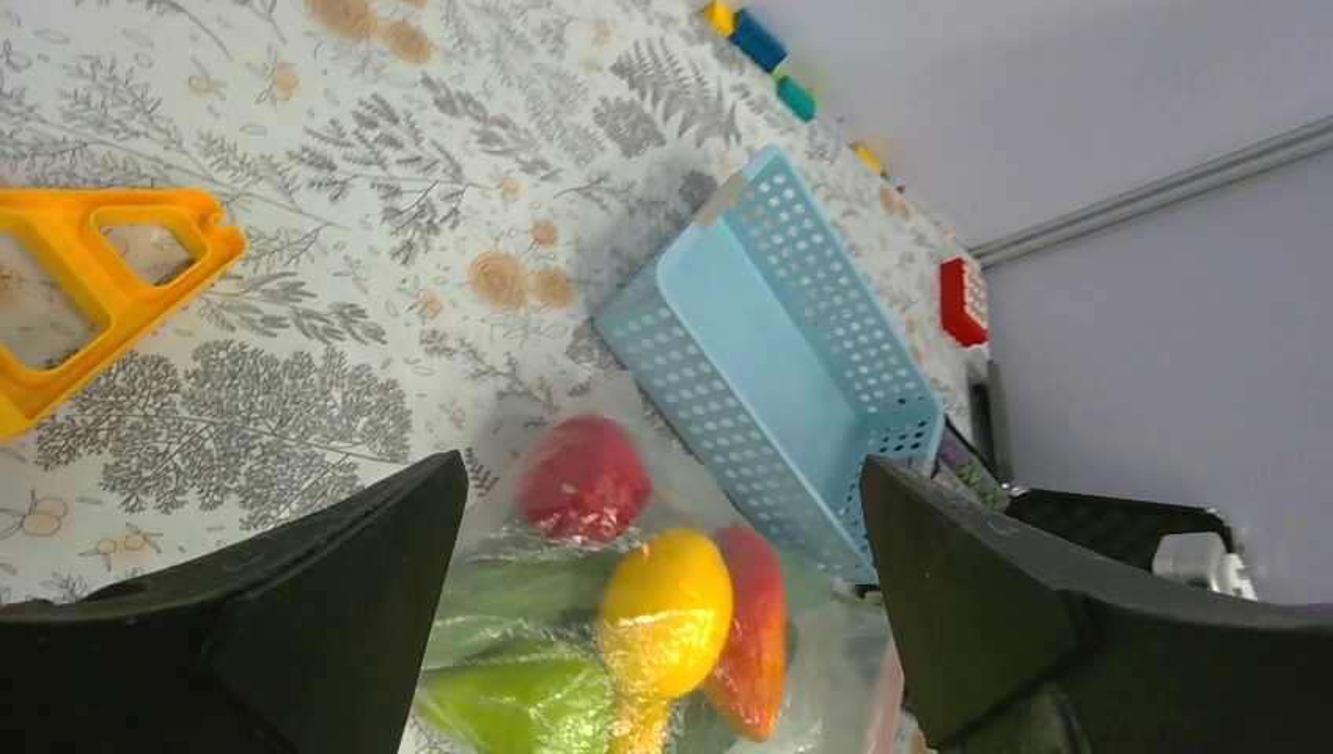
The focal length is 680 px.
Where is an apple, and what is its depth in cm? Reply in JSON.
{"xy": [582, 475], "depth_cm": 35.0}
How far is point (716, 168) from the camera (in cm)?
61.2
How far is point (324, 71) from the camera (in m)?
0.38
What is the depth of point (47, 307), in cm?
27.6
